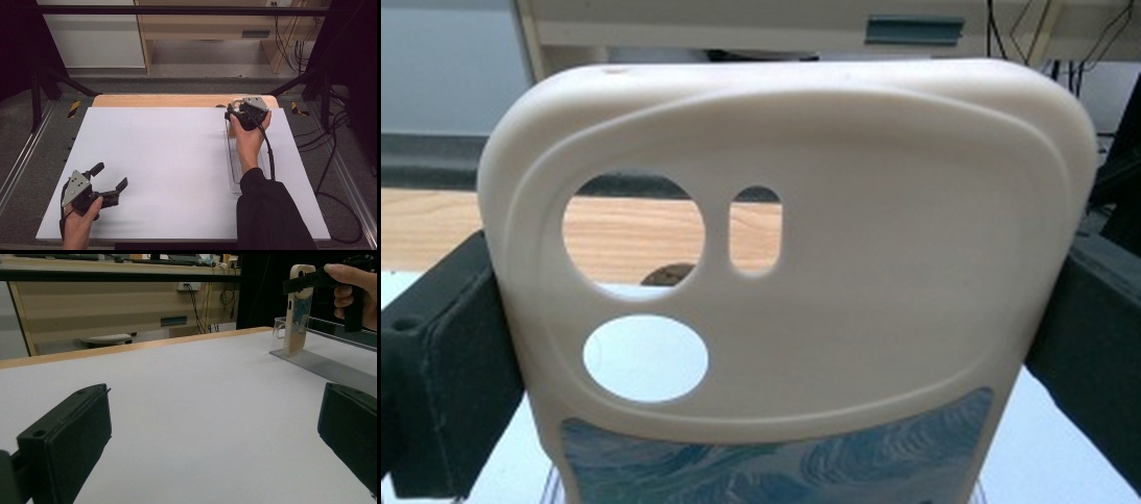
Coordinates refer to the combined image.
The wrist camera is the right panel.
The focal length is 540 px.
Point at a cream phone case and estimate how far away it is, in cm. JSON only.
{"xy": [788, 282], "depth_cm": 7.3}
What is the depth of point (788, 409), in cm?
8.1
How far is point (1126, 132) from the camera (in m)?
1.012
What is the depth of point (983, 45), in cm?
123.1
